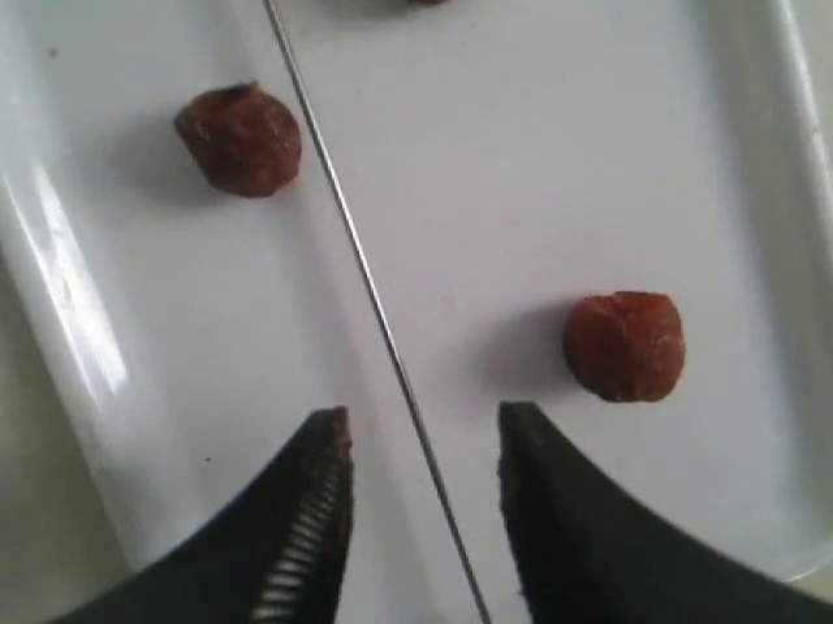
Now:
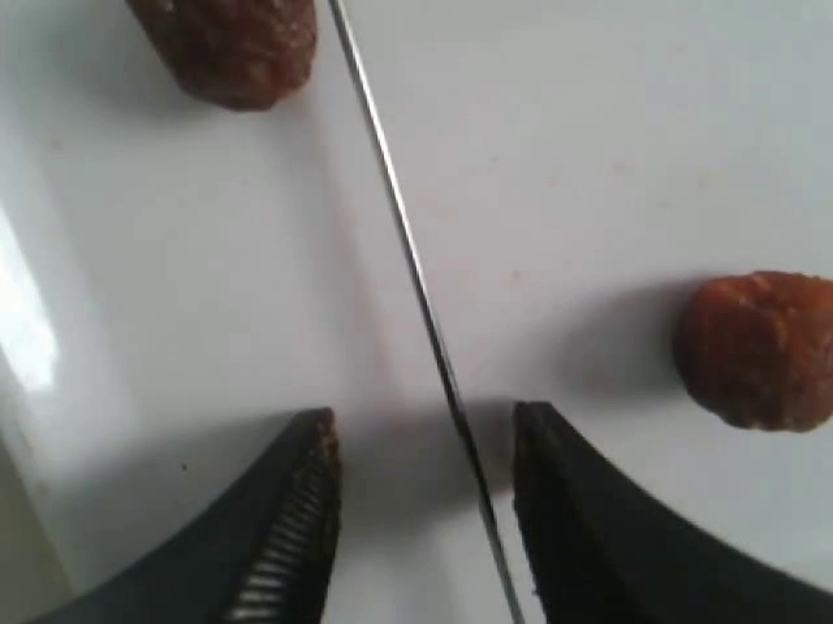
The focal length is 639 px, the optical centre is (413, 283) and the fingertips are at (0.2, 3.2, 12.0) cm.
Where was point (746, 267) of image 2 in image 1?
[608, 288]
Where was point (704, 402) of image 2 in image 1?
[586, 384]
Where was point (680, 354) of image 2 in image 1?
[567, 352]
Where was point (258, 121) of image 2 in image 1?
[264, 204]
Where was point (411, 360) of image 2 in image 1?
[374, 365]
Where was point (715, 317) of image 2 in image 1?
[585, 323]
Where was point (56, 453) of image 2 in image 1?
[116, 445]
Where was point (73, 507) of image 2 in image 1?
[126, 489]
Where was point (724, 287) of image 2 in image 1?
[593, 304]
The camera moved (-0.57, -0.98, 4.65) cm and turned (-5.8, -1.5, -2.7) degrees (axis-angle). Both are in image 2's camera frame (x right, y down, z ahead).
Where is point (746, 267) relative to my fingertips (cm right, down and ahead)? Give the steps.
Match in image 1: (608, 288)
Lens distortion: small
Corrected for the turn = (608, 288) rotated by (5.8, 1.5, 2.7) degrees = (628, 233)
Disparity in x = 628 − 746 = -118 px
Pixels from centre = 628 − 413 = 215 px
Depth = (focal length × move right − pixels from centre × move ahead) / disparity = (639 × (-0.57) − 215 × 4.65) / (-118) = (-364.23 − 999.75) / (-118) = -1363.98 / (-118) = 11.6 cm
Right of the camera = (x − centre x) × depth / focal length = (746 − 413) × 11.6 / 639 = 6.0 cm
Down from the camera = (y − centre y) × depth / focal length = (267 − 283) × 11.6 / 639 = -0.3 cm
Offset = (right, down, depth) − fingertips = (6.0, -0.3, 11.6) − (0.2, 3.2, 12.0) = (5.8, -3.5, -0.4) cm
If I closed now, would that point be between the fingertips? no
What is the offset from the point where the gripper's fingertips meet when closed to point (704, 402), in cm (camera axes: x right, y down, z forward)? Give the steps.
Match in image 1: (586, 384)
Lens distortion: small
Corrected for the turn = (586, 384) rotated by (5.8, 1.5, 2.7) degrees = (599, 327)
Disparity in x = 599 − 704 = -105 px
Pixels from centre = 599 − 413 = 186 px
Depth = (focal length × move right − pixels from centre × move ahead) / disparity = (639 × (-0.57) − 186 × 4.65) / (-105) = (-364.23 − 864.9) / (-105) = -1229.13 / (-105) = 11.7 cm
Right of the camera = (x − centre x) × depth / focal length = (704 − 413) × 11.7 / 639 = 5.3 cm
Down from the camera = (y − centre y) × depth / focal length = (402 − 283) × 11.7 / 639 = 2.2 cm
Offset = (right, down, depth) − fingertips = (5.3, 2.2, 11.7) − (0.2, 3.2, 12.0) = (5.1, -1.0, -0.3) cm
If I closed now, would that point be between the fingertips? no
